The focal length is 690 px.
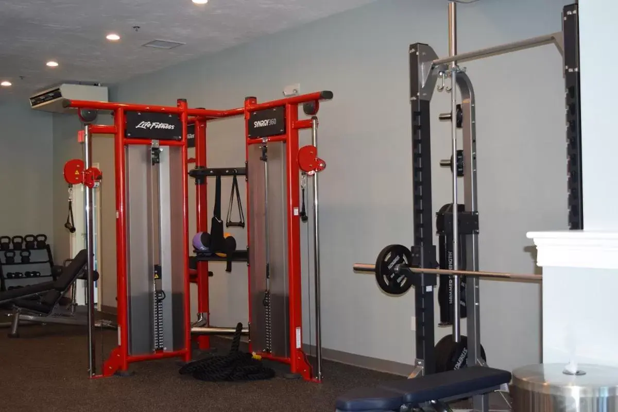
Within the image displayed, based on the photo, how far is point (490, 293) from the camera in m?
4.62

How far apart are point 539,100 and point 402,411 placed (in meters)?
2.62

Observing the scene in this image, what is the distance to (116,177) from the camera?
525 centimetres

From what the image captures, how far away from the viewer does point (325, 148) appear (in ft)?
19.4

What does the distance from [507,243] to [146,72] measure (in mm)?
5030

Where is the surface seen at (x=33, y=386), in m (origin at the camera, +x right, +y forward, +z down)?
(-1.99, 4.98, 1.30)

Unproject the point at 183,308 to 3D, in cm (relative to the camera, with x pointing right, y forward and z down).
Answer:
(-98, 541, 81)

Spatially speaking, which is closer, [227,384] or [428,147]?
[428,147]

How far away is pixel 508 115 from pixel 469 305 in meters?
1.37

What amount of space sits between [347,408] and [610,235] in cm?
103

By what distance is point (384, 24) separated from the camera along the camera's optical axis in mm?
5305

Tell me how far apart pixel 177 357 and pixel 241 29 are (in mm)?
2902

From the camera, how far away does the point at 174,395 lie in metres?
4.62

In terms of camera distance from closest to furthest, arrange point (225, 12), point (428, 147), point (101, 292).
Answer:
point (428, 147) → point (225, 12) → point (101, 292)

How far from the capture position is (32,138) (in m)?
10.2

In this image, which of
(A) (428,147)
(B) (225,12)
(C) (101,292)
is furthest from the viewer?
(C) (101,292)

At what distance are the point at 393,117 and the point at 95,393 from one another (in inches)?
115

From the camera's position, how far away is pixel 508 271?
452 cm

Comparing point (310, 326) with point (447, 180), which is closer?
point (447, 180)

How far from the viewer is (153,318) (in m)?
5.30

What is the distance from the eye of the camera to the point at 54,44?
6.57 meters

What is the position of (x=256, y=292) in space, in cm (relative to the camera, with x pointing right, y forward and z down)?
(-41, 530, 66)

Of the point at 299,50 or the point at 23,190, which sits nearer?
the point at 299,50
